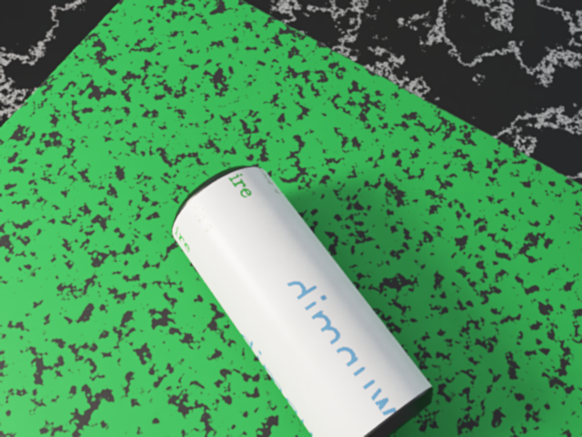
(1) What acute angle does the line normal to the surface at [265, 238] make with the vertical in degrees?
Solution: Approx. 4°.
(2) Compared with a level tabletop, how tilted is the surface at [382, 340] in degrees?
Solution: Approx. 42°.
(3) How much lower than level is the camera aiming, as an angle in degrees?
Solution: Approx. 66°.
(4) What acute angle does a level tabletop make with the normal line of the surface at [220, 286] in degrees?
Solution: Approx. 25°.
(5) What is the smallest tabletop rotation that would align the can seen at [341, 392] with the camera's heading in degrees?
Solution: Approx. 38°.
